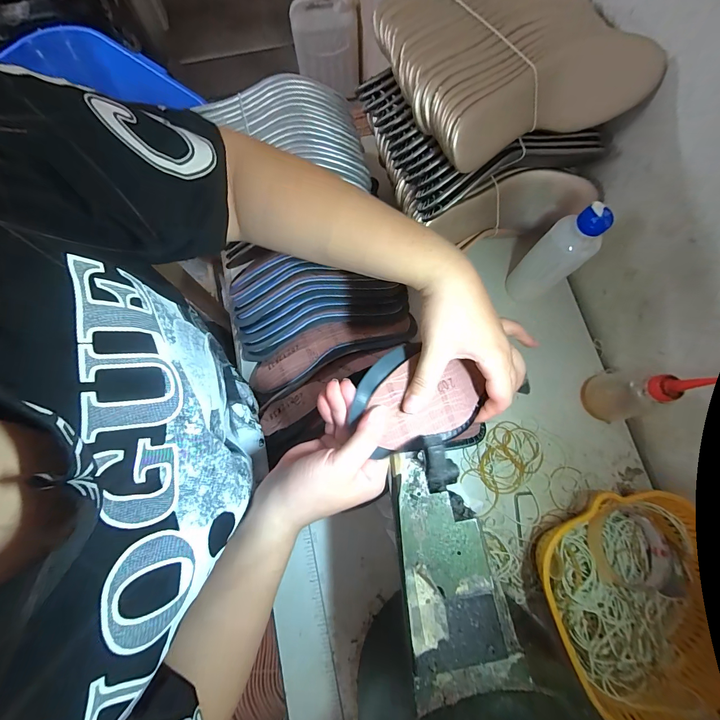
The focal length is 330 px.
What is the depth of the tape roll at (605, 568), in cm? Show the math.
Opposite edges: (590, 551), (672, 551)
Physical size ≈ 9.2 cm
Apparent size = 672 - 590 = 82 px
Depth = focal length * physical size / apparent size = 330 * 9.2 / 82 = 37.0 cm
